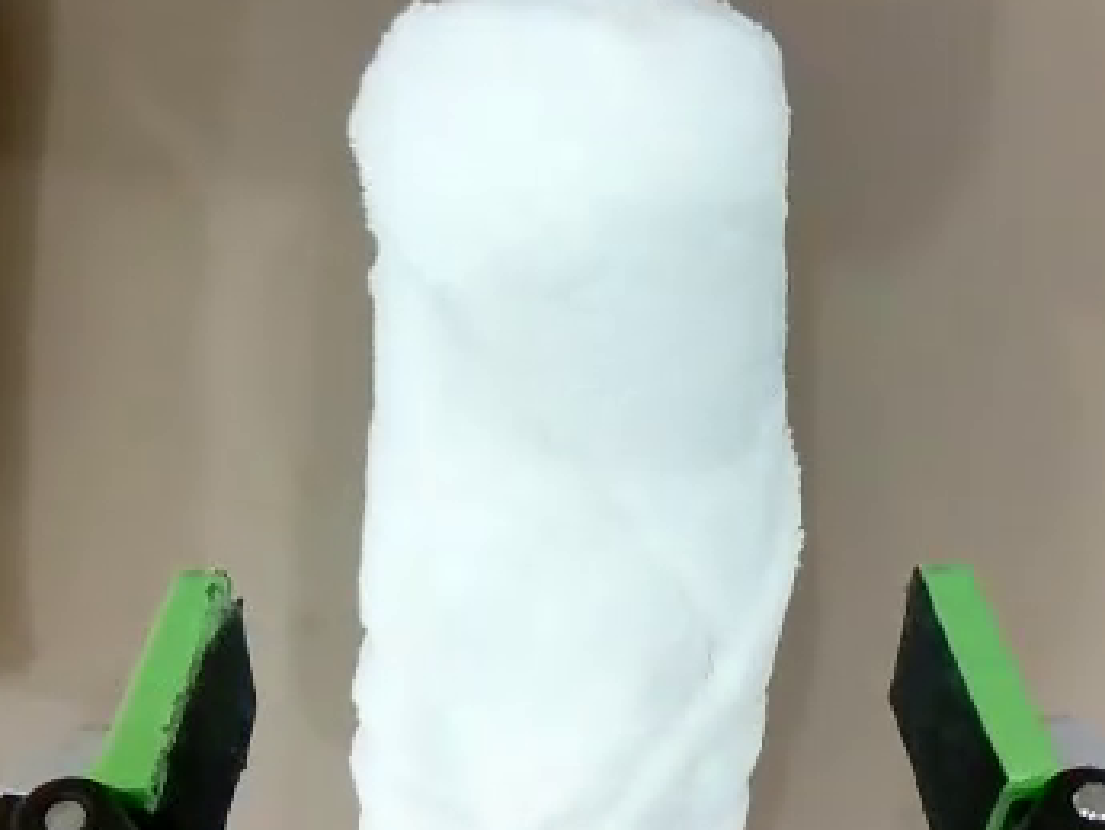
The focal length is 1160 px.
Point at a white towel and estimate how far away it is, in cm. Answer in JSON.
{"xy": [574, 491], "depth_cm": 18.3}
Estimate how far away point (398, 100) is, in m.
0.179
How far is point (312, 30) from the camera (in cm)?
25.2
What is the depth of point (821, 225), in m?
0.240
